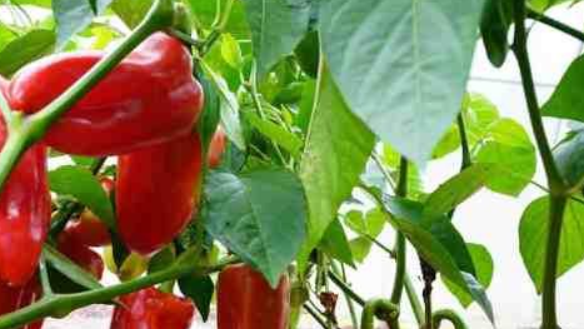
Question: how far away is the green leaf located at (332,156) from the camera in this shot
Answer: roughly 64.4 cm

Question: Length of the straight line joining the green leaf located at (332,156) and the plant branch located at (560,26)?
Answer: roughly 21.7 cm

